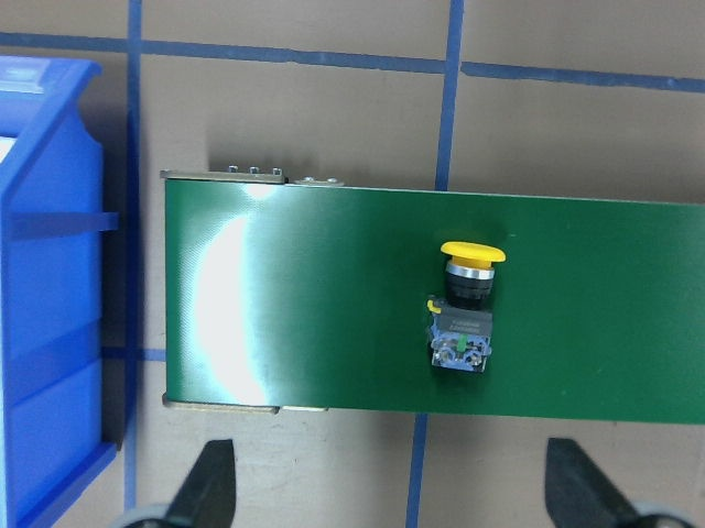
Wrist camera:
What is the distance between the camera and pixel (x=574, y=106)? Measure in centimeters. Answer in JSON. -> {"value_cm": 38.8}
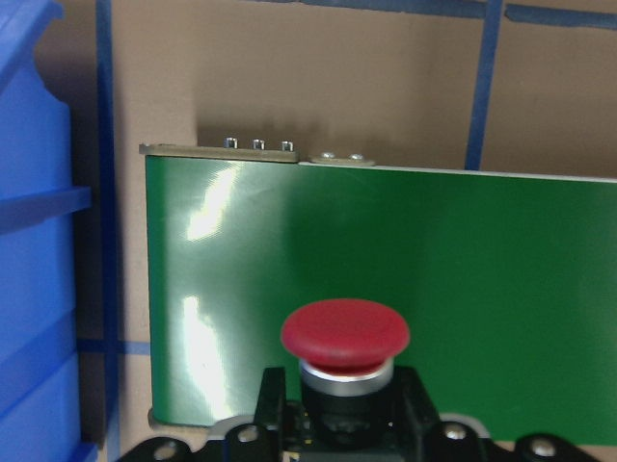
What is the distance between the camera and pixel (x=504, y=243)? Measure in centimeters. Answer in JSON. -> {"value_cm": 23.5}
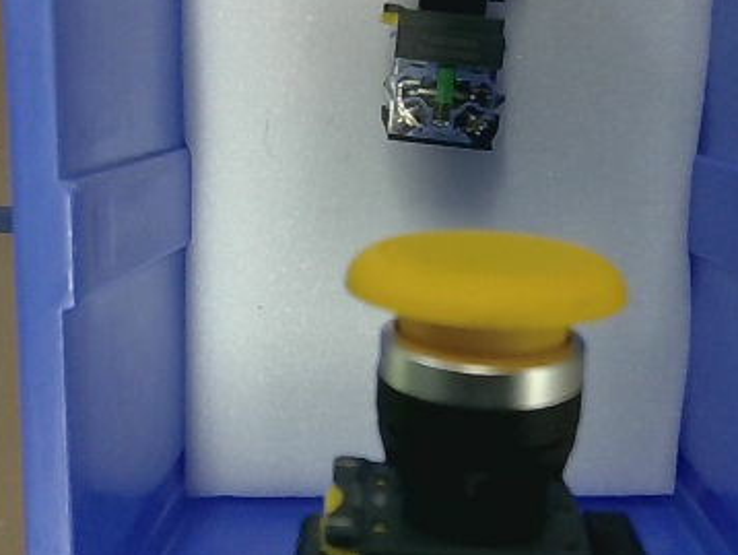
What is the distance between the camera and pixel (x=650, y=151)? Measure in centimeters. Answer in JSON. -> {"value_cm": 31.2}
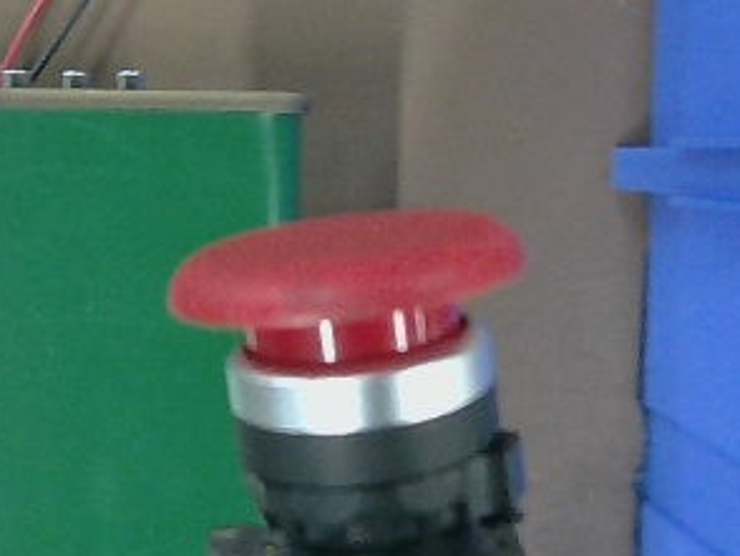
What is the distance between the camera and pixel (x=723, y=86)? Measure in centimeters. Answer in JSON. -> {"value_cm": 31.7}
